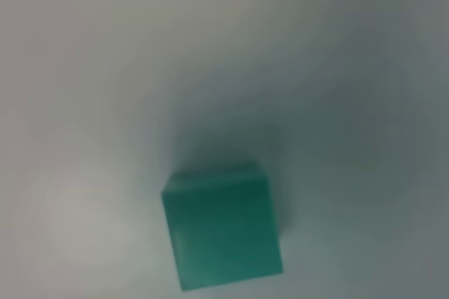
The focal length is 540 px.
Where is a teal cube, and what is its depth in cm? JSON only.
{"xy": [220, 220], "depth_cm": 20.3}
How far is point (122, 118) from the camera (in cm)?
23.0
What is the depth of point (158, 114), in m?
0.23
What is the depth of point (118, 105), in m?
0.23
